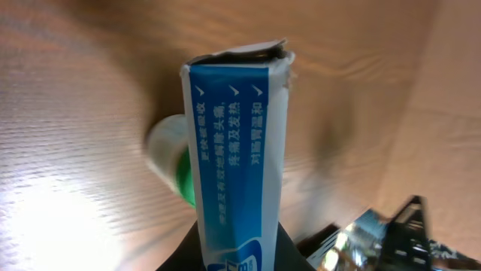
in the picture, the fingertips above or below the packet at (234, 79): below
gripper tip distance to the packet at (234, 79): 2.6 in
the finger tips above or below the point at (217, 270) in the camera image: above
